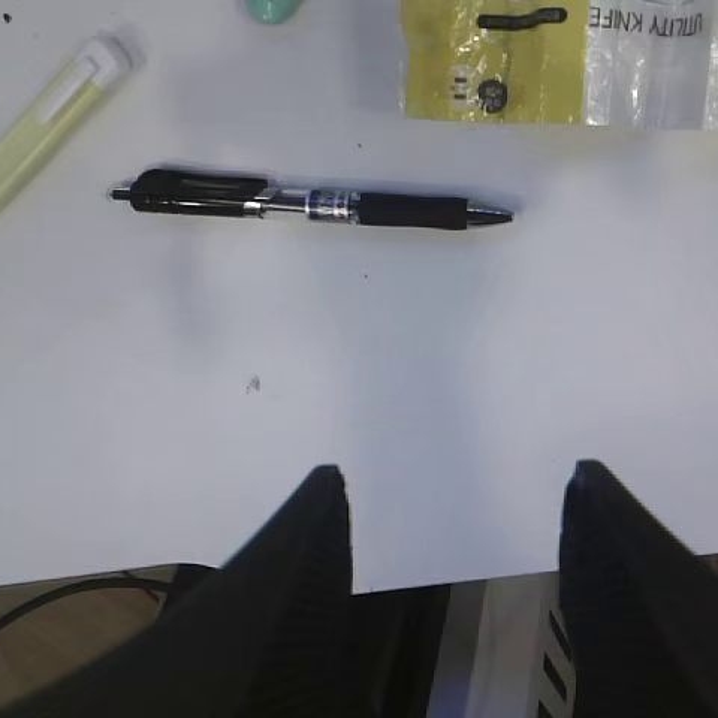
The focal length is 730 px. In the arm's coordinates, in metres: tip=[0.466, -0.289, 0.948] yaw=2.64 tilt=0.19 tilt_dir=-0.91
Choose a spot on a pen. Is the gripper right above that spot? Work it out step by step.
Pen: at (160, 190)
Where the gripper would land: (514, 256)
Gap right in the picture ≈ -0.127 m
Gap up in the picture ≈ 0.022 m
Picture right, in the arm's axes = (cos(yaw), sin(yaw)) = (cos(2.64), sin(2.64)) = (-0.877, 0.481)
Picture up, in the arm's axes = (-sin(yaw), cos(yaw)) = (-0.481, -0.877)
Move = gap right × picture right + gap up × picture up = -0.127 × (-0.877, 0.481) + 0.022 × (-0.481, -0.877) = (0.101, -0.080) m
Goal = tip + move = (0.466, -0.289) + (0.101, -0.080) = (0.567, -0.369) m
Length of the move = √(0.101² + (-0.080)²) = 0.129 m
Lined up (within 0.02 m)? 0.129 ≥ 0.02, so no
